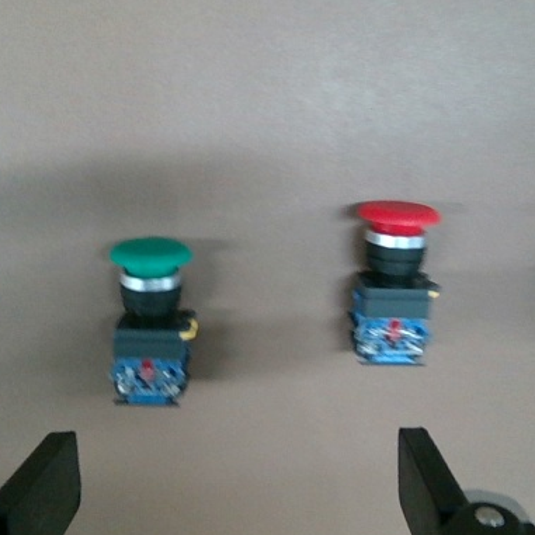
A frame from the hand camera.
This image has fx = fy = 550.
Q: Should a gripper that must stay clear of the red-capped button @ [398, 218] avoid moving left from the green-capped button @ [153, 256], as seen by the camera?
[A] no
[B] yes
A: [A] no
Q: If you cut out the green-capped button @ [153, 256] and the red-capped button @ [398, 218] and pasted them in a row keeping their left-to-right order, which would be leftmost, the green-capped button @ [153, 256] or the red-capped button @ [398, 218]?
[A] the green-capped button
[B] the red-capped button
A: [A] the green-capped button
